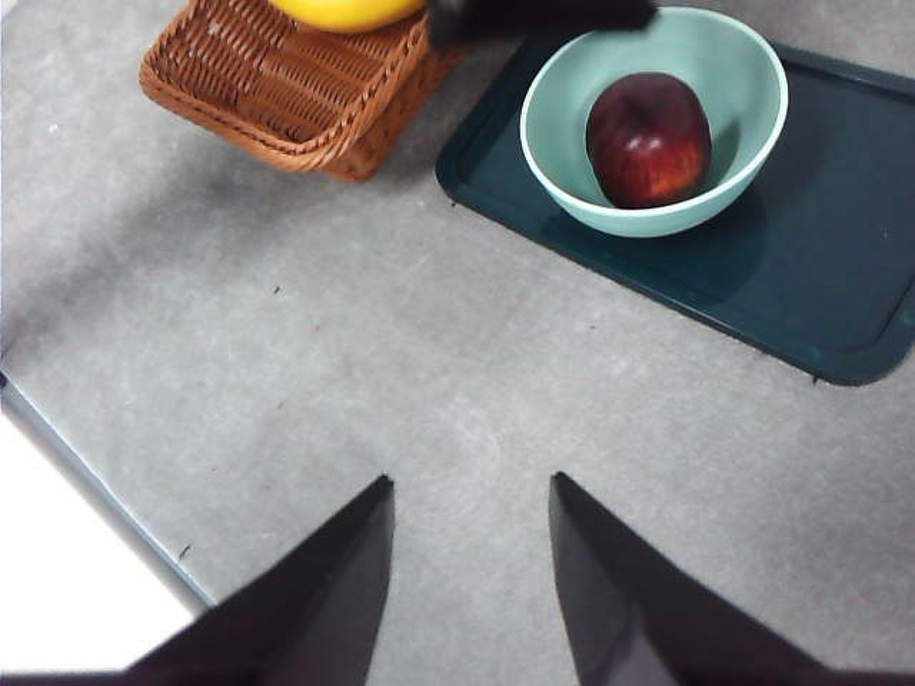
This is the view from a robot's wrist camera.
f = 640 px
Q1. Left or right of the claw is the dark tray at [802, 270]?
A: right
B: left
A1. A

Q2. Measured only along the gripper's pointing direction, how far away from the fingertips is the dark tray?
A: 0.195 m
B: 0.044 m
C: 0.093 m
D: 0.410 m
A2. A

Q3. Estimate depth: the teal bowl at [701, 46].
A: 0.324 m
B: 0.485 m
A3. A

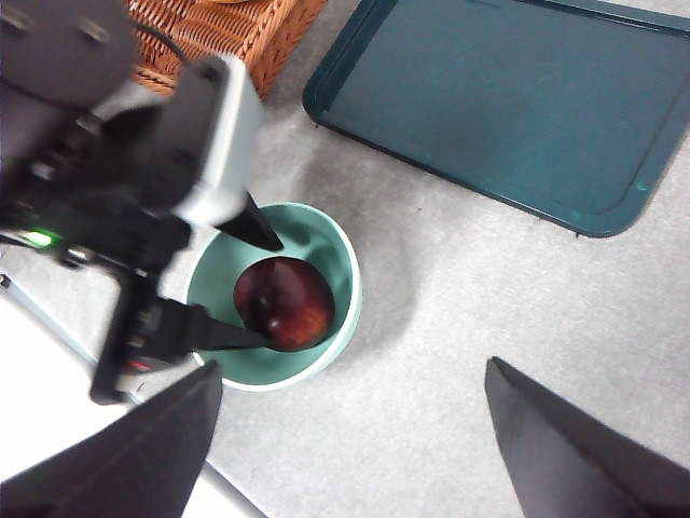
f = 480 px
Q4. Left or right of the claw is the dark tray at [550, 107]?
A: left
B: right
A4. B

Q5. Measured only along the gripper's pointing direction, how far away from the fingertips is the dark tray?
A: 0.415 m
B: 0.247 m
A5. B

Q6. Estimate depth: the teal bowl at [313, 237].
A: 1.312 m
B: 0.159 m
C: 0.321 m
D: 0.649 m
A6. C

